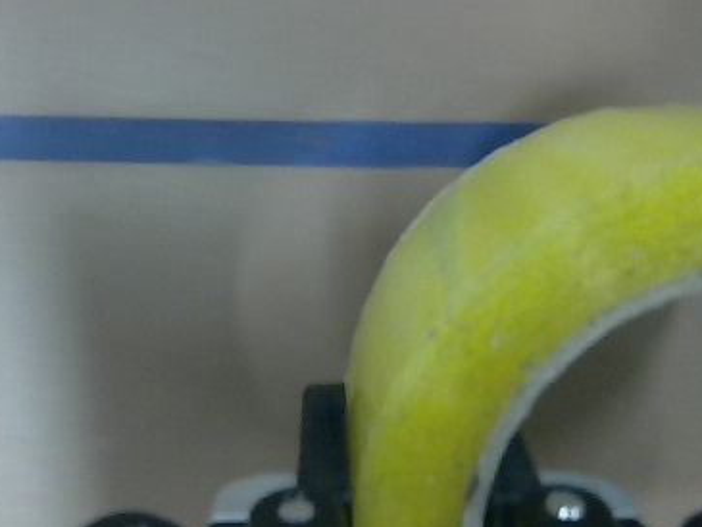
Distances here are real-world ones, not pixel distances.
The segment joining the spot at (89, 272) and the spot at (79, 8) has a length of 58 millimeters.
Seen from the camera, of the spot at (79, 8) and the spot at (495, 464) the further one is the spot at (79, 8).
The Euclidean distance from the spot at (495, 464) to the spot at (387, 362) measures 21 millimeters.
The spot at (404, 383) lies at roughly 122 millimeters from the camera.
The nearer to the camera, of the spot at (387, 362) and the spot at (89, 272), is the spot at (387, 362).
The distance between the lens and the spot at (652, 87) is 192 millimeters.
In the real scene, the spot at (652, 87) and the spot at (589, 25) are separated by 19 millimeters, point to point.
